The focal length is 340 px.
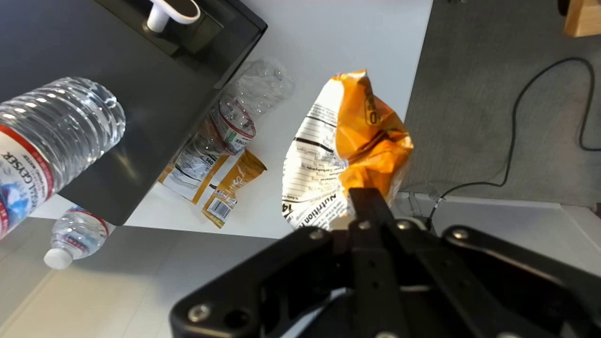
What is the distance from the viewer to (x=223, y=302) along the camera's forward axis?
0.089 metres

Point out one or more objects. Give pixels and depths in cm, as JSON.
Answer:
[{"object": "packet", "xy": [314, 155], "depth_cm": 18.3}]

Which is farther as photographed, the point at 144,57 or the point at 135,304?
the point at 135,304

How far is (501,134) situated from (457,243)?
143.3 centimetres

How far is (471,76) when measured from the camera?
123.8cm

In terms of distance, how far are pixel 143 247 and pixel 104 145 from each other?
1.072 metres

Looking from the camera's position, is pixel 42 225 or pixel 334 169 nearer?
pixel 334 169

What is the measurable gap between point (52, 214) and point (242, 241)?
2.228ft

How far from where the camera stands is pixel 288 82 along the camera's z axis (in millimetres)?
460

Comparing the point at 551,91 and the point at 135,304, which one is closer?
the point at 135,304

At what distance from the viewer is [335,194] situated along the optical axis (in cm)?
17.4

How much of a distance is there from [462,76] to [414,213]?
1.841 feet

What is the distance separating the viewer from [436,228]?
1.337 metres

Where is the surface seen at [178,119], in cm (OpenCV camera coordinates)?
(-10.8, -4.4, 30.0)

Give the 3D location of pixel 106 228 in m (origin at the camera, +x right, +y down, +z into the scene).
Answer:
(-0.269, 0.080, 0.473)

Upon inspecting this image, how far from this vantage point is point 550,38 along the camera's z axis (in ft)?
3.766

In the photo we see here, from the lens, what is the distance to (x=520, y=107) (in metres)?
1.279

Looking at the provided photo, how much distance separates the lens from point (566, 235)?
131.2 centimetres
